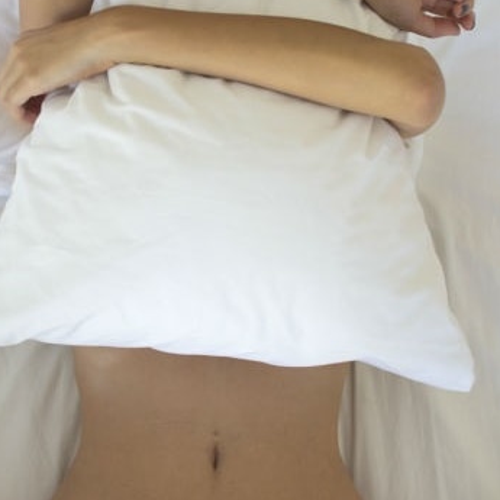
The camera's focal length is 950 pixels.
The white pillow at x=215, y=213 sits 32.9 inches from the camera.
